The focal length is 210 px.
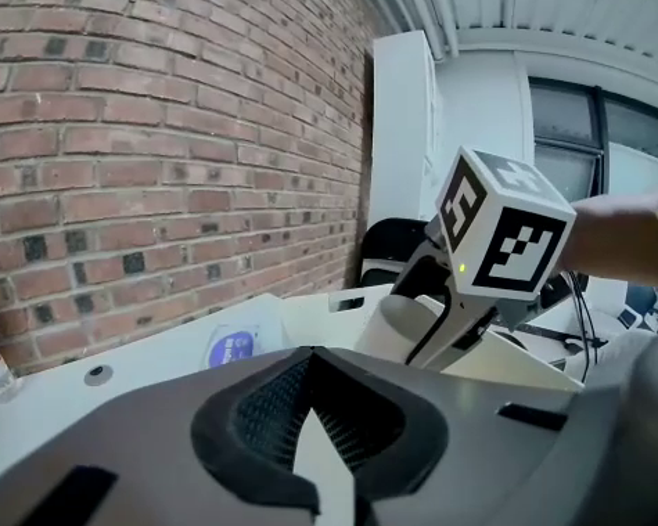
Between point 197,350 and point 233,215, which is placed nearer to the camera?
point 197,350

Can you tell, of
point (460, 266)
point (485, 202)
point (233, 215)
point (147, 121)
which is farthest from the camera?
point (233, 215)

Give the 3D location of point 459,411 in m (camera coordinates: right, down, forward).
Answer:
(0.038, 0.044, 0.050)

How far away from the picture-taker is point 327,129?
0.70 m

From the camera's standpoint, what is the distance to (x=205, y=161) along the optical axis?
38.0 cm

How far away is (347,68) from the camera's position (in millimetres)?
711

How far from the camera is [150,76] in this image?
222 millimetres

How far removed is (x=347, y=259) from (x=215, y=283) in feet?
2.26

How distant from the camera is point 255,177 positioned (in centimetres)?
50.4

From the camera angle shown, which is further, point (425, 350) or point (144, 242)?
point (144, 242)

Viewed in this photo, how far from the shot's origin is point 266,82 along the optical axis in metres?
0.44

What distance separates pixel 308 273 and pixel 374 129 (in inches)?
28.91

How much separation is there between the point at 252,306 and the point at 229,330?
15.3 cm

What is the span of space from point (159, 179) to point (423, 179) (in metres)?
0.94

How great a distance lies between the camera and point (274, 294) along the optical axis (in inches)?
26.39

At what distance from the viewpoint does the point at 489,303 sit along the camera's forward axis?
12.8 centimetres

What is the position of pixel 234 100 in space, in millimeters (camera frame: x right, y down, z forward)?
(-220, -390, 387)

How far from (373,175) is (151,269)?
36.49 inches

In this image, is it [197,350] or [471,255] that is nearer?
[471,255]

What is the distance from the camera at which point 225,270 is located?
0.49 m

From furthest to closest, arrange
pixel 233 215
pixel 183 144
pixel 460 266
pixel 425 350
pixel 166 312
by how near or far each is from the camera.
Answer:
pixel 233 215, pixel 166 312, pixel 183 144, pixel 425 350, pixel 460 266

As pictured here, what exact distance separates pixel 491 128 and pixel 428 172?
52.48 inches

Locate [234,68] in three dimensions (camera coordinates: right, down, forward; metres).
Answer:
(-0.219, -0.471, 0.354)
